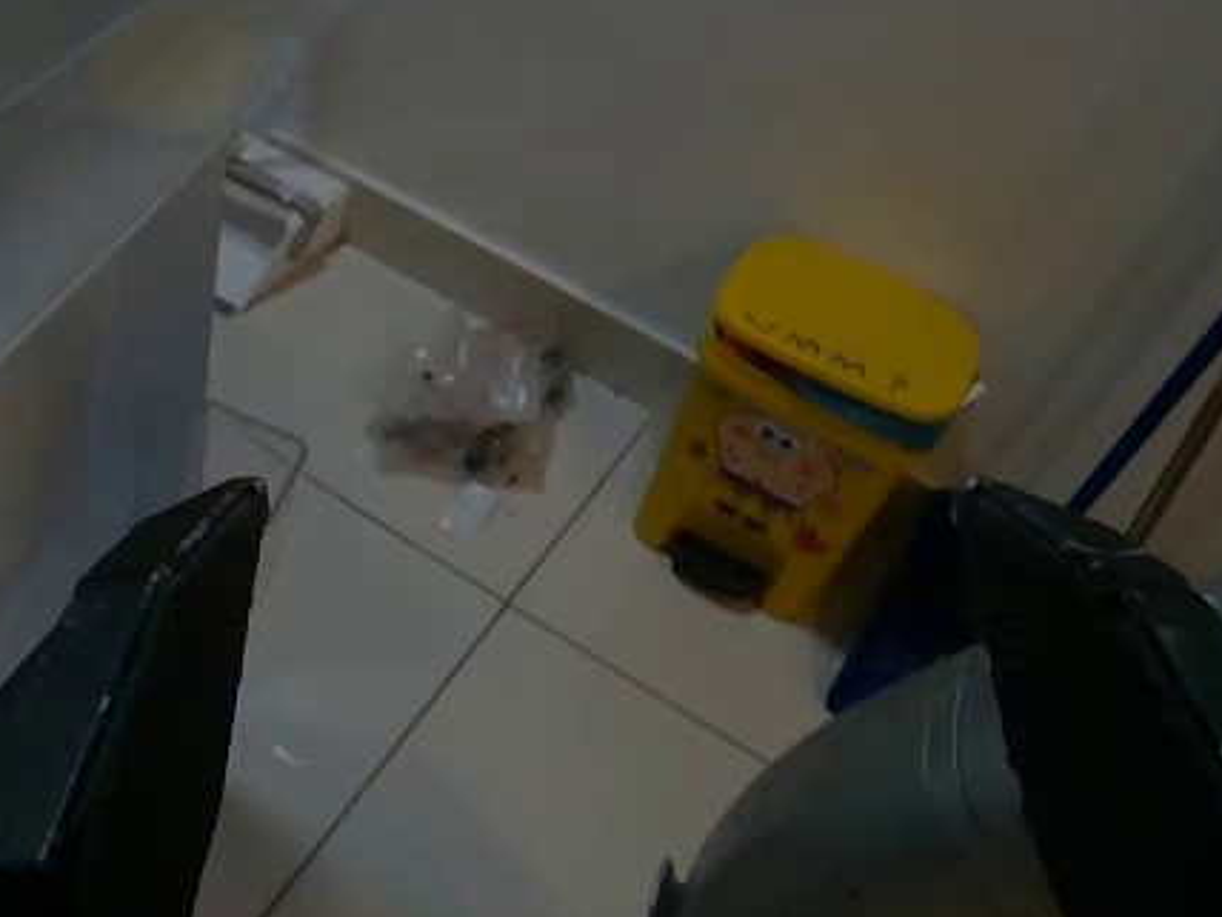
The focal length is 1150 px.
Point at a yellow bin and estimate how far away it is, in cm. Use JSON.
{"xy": [837, 367], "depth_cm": 95.5}
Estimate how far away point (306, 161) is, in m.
1.323
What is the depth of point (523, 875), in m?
0.892
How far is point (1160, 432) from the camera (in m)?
0.960
